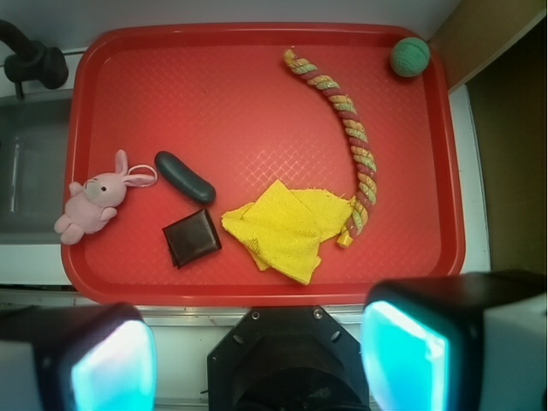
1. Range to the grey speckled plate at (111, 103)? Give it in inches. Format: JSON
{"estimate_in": null}
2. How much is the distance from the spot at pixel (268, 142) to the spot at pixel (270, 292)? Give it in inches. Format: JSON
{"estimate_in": 6.0}
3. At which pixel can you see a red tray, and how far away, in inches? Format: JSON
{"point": [256, 291], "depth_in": 10.8}
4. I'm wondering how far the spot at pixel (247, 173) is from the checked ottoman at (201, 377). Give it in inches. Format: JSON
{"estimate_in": null}
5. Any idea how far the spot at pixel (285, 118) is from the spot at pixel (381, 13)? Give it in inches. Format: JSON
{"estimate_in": 5.9}
